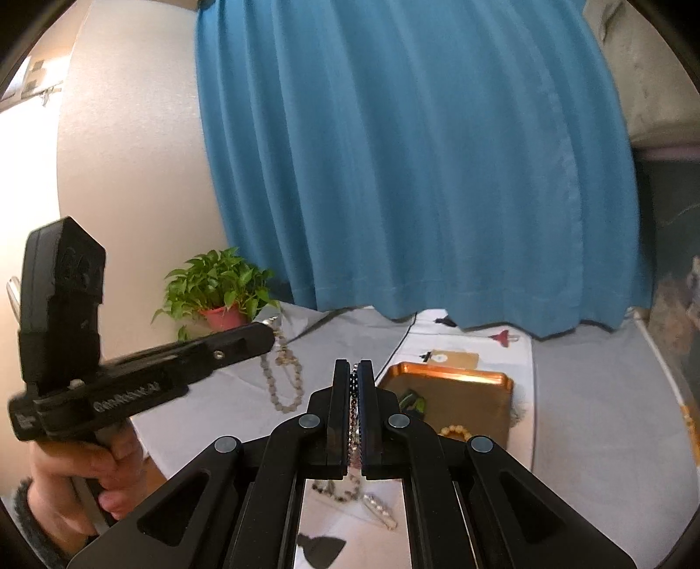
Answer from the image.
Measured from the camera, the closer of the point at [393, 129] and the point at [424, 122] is the point at [424, 122].
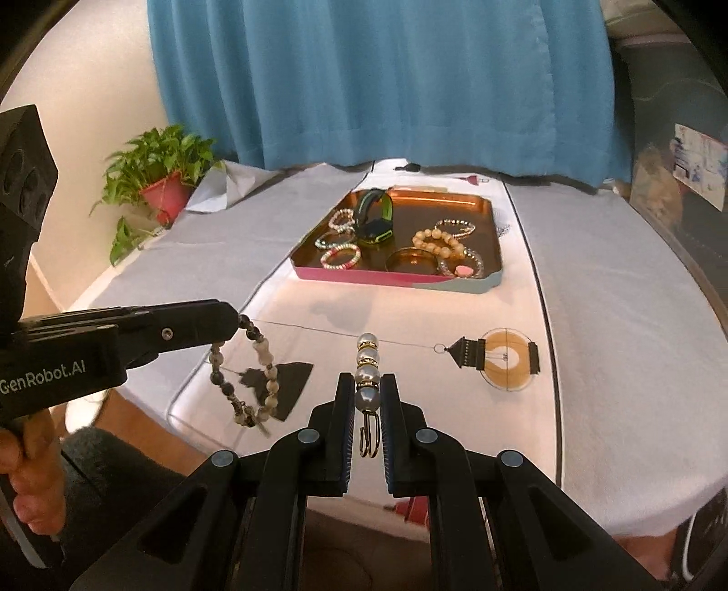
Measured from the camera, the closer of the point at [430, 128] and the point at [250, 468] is the point at [250, 468].
